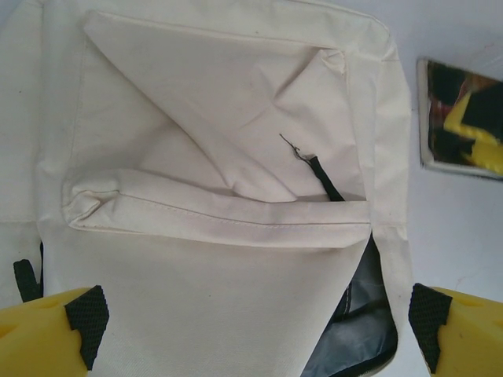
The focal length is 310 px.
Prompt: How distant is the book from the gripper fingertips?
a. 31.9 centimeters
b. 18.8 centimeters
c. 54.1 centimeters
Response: a

